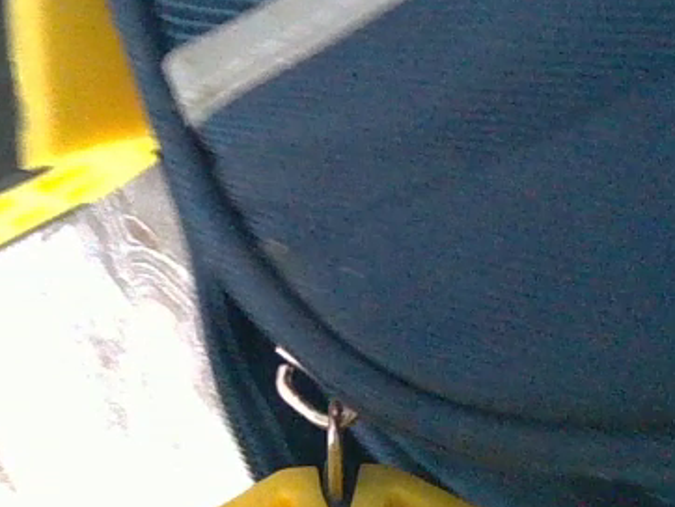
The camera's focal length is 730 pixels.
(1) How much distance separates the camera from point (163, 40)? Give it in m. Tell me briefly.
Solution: From the lens, point (163, 40) is about 0.095 m away.
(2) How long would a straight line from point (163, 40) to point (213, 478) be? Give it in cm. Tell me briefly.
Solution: Point (163, 40) and point (213, 478) are 14.6 cm apart.
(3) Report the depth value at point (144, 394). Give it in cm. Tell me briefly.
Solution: Point (144, 394) appears at a camera distance of 21.8 cm.
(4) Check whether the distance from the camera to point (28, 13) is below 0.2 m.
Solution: Yes
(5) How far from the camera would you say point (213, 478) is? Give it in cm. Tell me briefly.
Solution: Point (213, 478) lies at roughly 20.8 cm from the camera.
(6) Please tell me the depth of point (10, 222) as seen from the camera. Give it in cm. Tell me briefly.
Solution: Point (10, 222) has a depth from the camera of 12.8 cm.
